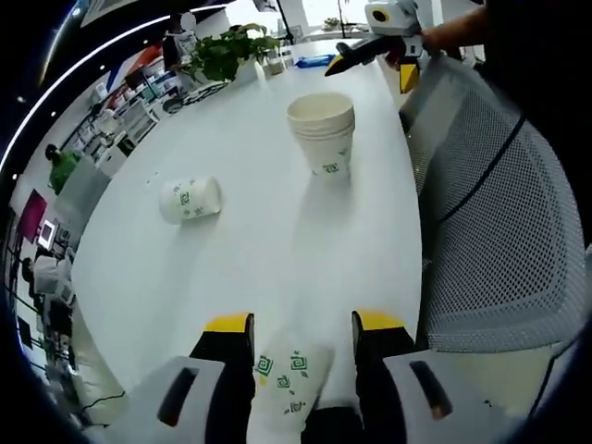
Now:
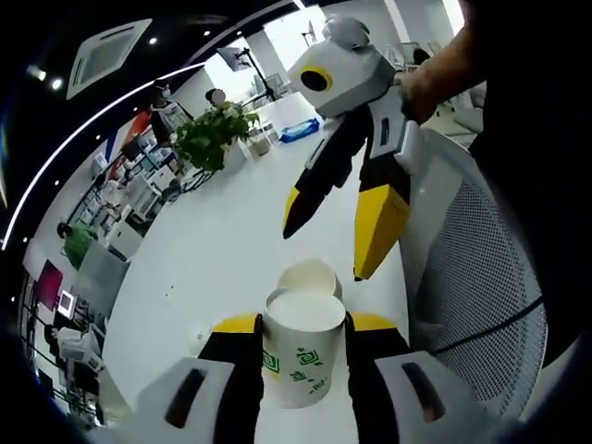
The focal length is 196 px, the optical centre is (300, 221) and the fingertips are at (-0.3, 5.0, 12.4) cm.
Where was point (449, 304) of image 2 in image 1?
[451, 180]
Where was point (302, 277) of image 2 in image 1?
[316, 110]
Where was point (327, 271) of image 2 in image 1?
[346, 102]
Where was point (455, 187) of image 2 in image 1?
[461, 98]
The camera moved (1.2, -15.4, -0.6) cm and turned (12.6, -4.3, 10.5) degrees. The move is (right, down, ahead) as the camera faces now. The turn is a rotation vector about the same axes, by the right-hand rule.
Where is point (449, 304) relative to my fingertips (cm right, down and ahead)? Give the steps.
Match in image 1: (451, 180)
Lens distortion: too large to triangulate
Depth ≈ 18.7 cm
Right of the camera ≈ 19.7 cm
Down from the camera ≈ 11.1 cm
Offset = (right, down, depth) - fingertips = (19.7, 11.1, 18.7) - (-0.3, 5.0, 12.4) = (20.0, 6.1, 6.3) cm
Between the fingers? no
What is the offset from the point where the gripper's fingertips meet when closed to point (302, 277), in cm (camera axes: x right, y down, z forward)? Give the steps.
Match in image 1: (316, 110)
Lens distortion: too large to triangulate
Depth ≈ 22.2 cm
Right of the camera ≈ 0.2 cm
Down from the camera ≈ 6.6 cm
Offset = (right, down, depth) - fingertips = (0.2, 6.6, 22.2) - (-0.3, 5.0, 12.4) = (0.5, 1.6, 9.8) cm
Between the fingers? no
